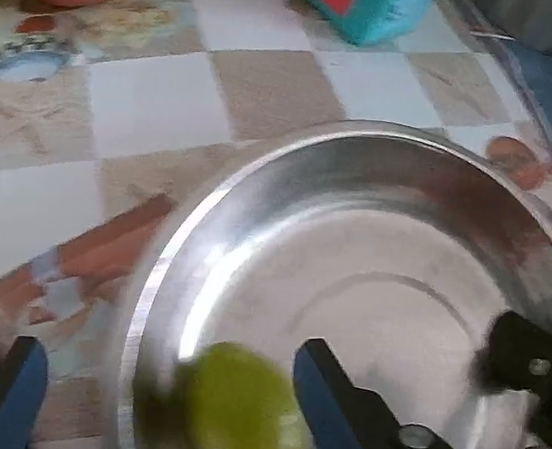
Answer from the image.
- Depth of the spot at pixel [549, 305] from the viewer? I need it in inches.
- 8.3 in
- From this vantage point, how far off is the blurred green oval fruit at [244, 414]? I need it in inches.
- 5.6 in
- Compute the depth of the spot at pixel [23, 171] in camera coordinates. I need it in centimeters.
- 18.6 cm
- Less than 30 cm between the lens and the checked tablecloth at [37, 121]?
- Yep
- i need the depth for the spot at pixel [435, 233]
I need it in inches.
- 8.9 in
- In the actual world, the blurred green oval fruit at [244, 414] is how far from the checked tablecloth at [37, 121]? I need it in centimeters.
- 16.4 cm
